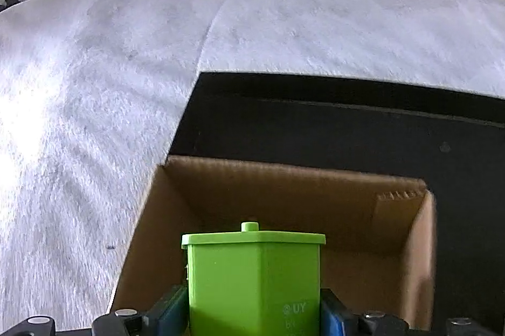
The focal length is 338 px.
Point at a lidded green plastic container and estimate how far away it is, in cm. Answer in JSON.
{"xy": [253, 297], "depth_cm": 11.0}
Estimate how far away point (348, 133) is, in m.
0.258
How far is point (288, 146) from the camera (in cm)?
26.3
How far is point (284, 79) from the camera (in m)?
0.267
